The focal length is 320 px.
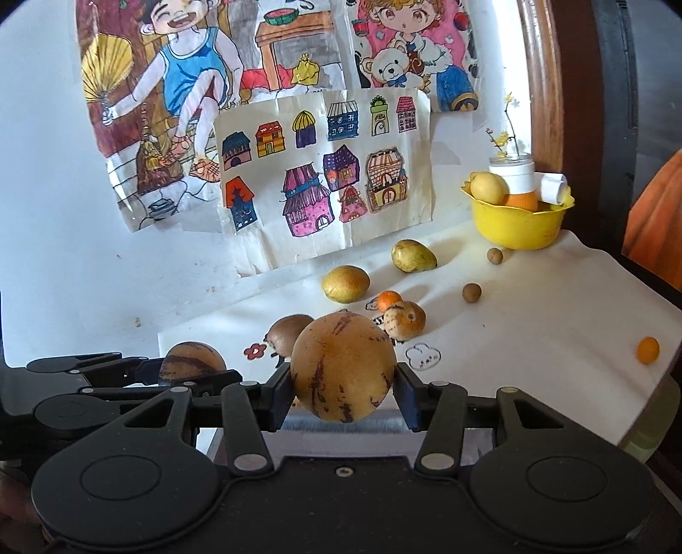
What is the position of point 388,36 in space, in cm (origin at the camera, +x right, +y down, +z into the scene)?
(7.0, -41.6, 38.6)

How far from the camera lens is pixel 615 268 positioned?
1.355ft

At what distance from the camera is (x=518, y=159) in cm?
44.3

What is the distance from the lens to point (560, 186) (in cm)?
44.4

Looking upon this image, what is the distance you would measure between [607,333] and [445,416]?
1.342 feet

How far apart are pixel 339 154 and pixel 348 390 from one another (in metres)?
0.424

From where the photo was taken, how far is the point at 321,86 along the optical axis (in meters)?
0.398

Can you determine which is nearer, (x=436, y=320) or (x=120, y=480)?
(x=120, y=480)

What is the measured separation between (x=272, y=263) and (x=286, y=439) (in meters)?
0.280

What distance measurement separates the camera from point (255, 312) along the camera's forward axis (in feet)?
1.603

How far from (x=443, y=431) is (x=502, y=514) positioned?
3.0 centimetres

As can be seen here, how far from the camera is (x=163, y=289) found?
1.503 feet

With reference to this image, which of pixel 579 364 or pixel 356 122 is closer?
pixel 579 364

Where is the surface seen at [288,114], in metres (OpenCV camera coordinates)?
(-0.079, -0.255, 0.396)

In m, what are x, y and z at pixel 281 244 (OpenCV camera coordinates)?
(-0.100, -0.079, 0.494)

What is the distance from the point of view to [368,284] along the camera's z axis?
468mm

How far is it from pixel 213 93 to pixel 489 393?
50.8cm

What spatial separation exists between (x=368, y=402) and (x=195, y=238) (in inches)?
16.66

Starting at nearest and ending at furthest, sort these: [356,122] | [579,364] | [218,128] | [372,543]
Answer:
[372,543] → [579,364] → [218,128] → [356,122]

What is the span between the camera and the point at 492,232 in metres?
0.504

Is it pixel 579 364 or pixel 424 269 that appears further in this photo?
pixel 424 269

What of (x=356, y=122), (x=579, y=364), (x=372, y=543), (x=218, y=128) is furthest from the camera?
(x=356, y=122)
